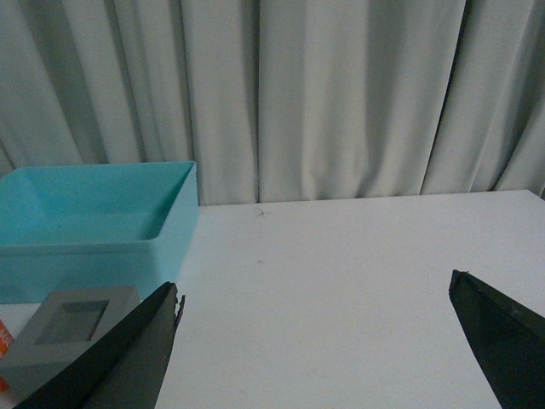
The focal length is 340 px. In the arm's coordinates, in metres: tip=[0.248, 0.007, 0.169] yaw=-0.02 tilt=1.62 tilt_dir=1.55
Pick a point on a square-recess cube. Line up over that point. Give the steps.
Square-recess cube: pixel (72, 324)
Going straight down, the gripper lands: below the picture
Gap right in the picture ≈ -0.221 m
Gap up in the picture ≈ 0.174 m
Picture right, in the arm's axes = (cos(yaw), sin(yaw)) = (cos(-0.02), sin(-0.02)) = (1.000, -0.020)
Picture up, in the arm's axes = (-sin(yaw), cos(yaw)) = (0.020, 1.000)
Move = gap right · picture right + gap up · picture up = -0.221 · (1.000, -0.020) + 0.174 · (0.020, 1.000) = (-0.218, 0.178) m
Target = tip + move = (0.248, 0.007) + (-0.218, 0.178) = (0.030, 0.185) m
Length of the move = √((-0.218)² + 0.178²) = 0.281 m
Lined up already (within 0.02 m)? 0.281 ≥ 0.02, so no
